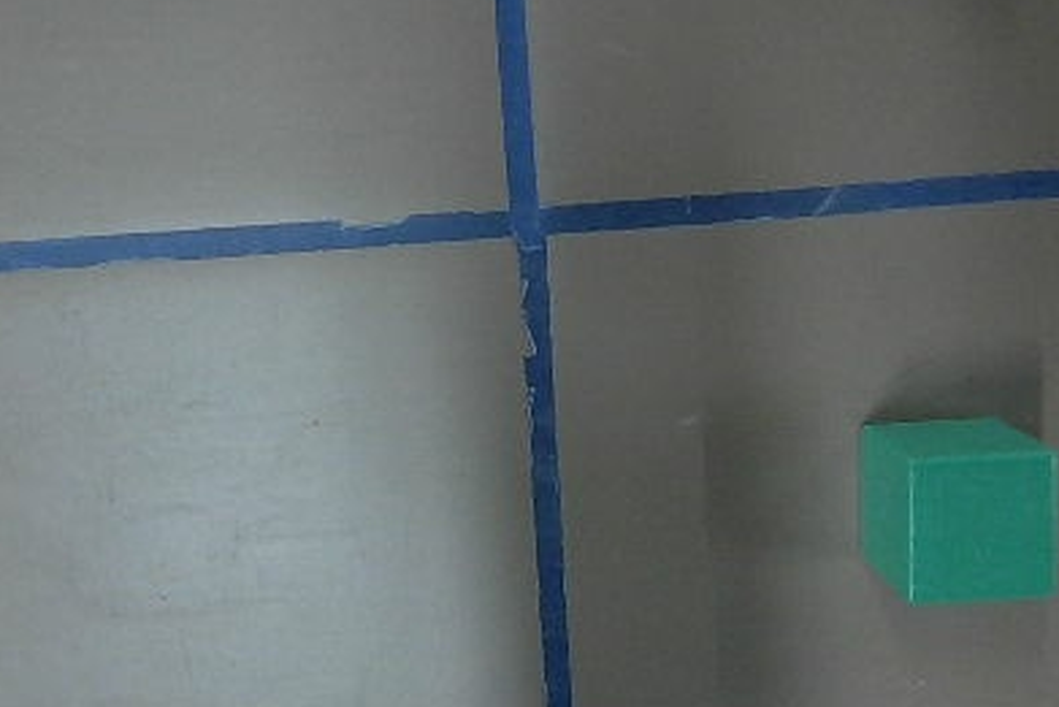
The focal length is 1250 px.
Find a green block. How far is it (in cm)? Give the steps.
Position in the image: (962, 494)
Edge pixels: (862, 511), (1057, 511)
Span in pixels = 1057 - 862 = 195 px
True span ≈ 6.3 cm
Distance = focal length · true span / span in pixels = 1250 · 6.3 / 195 = 40.4 cm
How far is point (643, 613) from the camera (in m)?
0.45
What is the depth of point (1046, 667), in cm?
46.3
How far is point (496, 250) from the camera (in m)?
0.43
